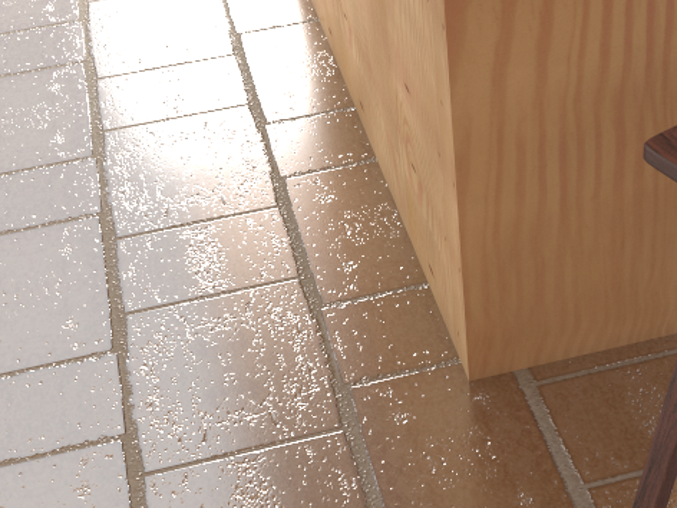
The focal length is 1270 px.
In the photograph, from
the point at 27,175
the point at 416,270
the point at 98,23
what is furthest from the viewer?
the point at 98,23

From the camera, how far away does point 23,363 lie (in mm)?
2871

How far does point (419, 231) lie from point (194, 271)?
1.83ft

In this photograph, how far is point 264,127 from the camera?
3.55m

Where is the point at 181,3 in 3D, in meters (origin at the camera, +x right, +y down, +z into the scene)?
(-0.50, -0.80, 4.19)

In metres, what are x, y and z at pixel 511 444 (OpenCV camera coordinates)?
(0.34, 0.38, 2.50)

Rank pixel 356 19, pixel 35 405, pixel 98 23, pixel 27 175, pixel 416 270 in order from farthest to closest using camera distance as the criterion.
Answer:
pixel 98 23 > pixel 27 175 > pixel 356 19 > pixel 416 270 > pixel 35 405

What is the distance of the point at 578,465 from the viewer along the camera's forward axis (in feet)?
7.99

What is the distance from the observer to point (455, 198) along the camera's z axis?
239 centimetres

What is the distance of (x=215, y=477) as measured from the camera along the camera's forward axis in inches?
99.6

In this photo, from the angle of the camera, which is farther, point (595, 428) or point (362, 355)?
point (362, 355)

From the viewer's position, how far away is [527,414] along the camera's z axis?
2.56m

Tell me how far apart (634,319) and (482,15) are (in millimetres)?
823

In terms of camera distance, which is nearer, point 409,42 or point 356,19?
point 409,42

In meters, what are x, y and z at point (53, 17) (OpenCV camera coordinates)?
(-0.90, -0.75, 4.20)

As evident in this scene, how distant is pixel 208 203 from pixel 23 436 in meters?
0.85

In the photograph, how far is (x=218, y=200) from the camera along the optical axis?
10.8 feet

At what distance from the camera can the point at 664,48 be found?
2267 millimetres

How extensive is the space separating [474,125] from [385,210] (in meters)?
0.91

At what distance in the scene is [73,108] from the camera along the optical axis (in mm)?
3734

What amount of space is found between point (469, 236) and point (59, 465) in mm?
951

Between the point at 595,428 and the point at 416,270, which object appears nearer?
the point at 595,428

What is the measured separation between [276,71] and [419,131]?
1240mm
